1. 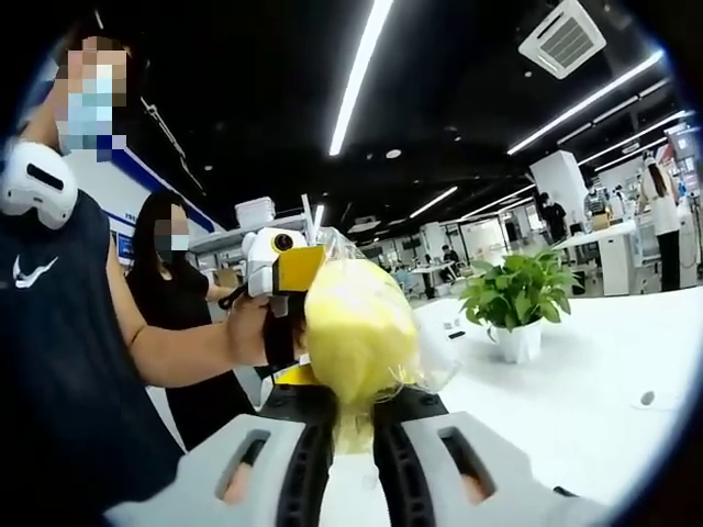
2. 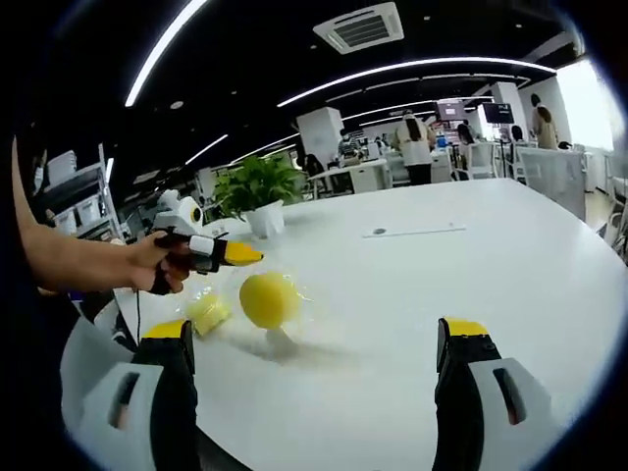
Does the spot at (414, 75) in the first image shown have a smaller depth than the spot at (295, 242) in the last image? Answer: no
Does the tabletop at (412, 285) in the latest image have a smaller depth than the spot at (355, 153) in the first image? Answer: yes
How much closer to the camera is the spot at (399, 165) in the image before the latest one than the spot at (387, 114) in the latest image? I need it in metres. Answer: 1.7 m
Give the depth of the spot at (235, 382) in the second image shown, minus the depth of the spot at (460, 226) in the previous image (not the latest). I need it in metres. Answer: -4.7 m
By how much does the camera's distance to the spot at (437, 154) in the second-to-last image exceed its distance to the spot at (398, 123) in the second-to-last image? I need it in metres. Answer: approximately 0.9 m
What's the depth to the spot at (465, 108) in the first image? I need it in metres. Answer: approximately 2.2 m
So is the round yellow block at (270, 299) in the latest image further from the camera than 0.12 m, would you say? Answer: yes
